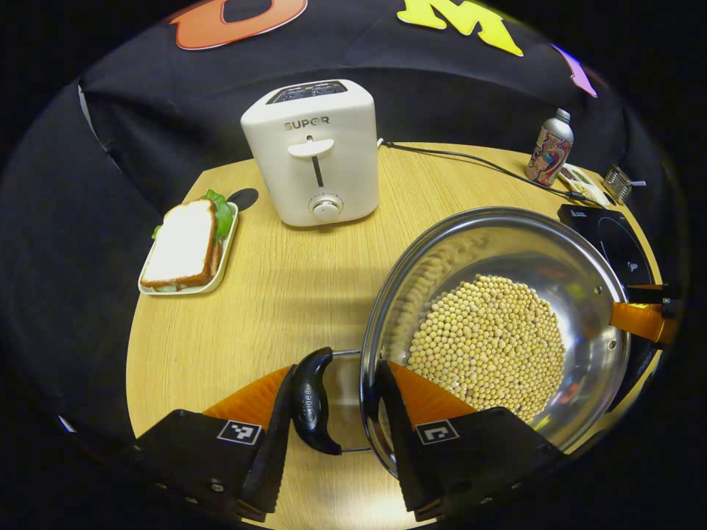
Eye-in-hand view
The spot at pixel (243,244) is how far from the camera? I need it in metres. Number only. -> 0.260
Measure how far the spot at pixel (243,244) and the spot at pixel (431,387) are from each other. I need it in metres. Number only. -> 0.254
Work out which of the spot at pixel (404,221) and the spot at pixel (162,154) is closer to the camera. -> spot at pixel (404,221)
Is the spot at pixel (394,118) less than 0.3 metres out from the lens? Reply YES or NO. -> NO
